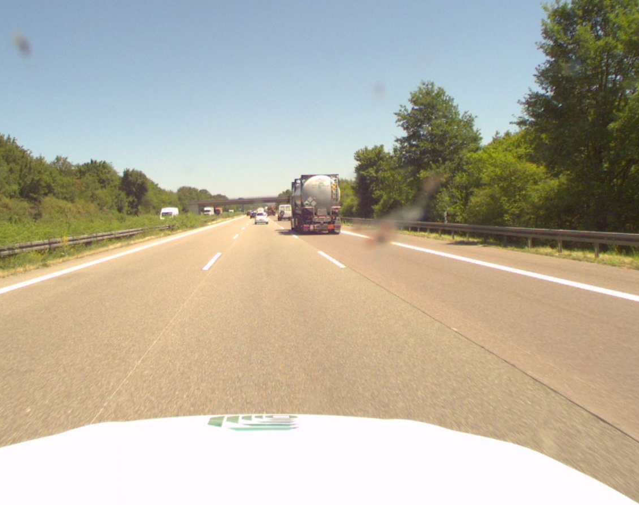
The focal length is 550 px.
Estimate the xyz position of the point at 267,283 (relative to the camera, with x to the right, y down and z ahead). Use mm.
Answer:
(-1172, 631, 11809)

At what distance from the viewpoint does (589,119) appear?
23208mm

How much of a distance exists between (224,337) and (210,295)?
3.41 metres

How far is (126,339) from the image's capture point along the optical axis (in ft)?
21.3

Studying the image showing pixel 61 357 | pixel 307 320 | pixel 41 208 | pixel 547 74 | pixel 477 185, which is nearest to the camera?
pixel 61 357

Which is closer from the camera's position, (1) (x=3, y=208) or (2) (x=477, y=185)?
(2) (x=477, y=185)

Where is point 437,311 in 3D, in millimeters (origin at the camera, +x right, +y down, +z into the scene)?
(1677, 839, 8650)

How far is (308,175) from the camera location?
36582 millimetres

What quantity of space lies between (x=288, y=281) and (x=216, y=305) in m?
3.21

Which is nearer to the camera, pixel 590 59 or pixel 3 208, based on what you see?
pixel 590 59

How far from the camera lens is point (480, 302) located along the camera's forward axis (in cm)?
938

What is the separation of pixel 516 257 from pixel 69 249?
15.9 m

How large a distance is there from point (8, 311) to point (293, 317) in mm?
4659

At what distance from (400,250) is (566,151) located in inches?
321

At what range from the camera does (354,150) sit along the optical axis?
6497cm

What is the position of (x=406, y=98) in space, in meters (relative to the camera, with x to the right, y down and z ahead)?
(6.40, -11.71, 42.73)

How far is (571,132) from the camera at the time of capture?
2254 cm

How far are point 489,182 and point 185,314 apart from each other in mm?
25908

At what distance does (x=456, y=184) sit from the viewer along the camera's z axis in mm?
38709

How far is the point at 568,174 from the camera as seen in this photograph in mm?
27752

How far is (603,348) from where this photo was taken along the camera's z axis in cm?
642

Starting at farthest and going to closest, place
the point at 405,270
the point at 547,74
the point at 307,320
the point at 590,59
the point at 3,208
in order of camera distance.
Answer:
the point at 3,208 > the point at 547,74 > the point at 590,59 > the point at 405,270 > the point at 307,320
